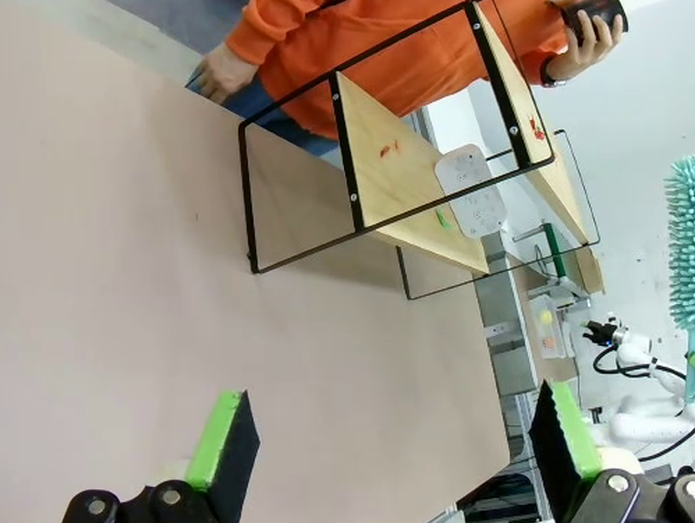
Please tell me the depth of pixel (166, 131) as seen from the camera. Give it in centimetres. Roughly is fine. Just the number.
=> 52
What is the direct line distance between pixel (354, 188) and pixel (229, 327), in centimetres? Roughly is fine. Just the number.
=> 19
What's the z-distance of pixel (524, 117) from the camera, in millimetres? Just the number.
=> 436
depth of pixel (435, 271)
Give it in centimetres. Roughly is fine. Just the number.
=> 104
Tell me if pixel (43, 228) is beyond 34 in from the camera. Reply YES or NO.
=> NO.
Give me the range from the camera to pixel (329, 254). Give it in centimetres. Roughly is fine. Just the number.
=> 72
